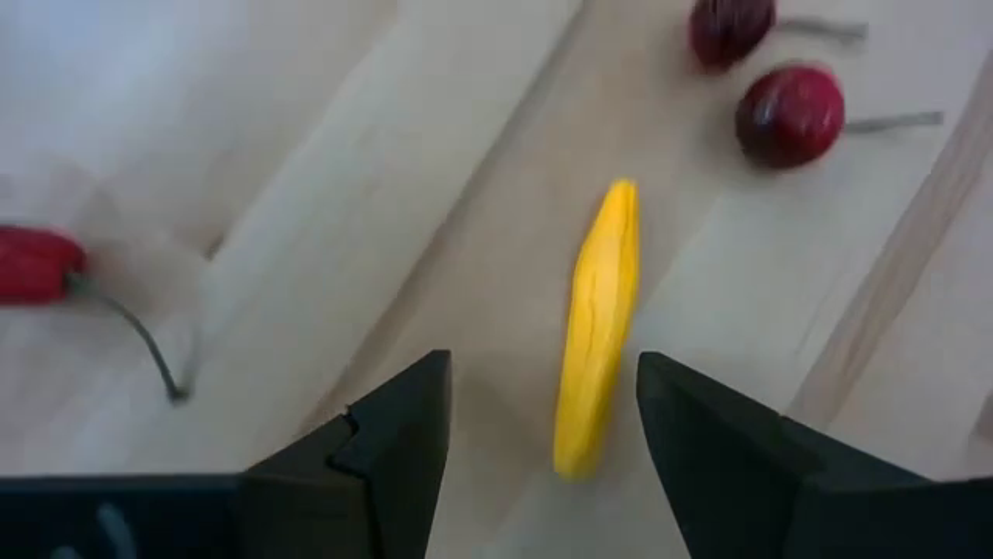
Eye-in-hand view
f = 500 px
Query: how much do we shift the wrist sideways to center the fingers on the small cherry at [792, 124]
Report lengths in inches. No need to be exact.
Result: Right by 2 in
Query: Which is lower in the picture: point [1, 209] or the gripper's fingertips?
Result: The gripper's fingertips
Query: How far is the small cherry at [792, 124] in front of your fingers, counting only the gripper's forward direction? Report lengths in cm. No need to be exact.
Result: 2 cm
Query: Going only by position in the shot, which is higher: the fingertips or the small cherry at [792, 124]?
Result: The small cherry at [792, 124]
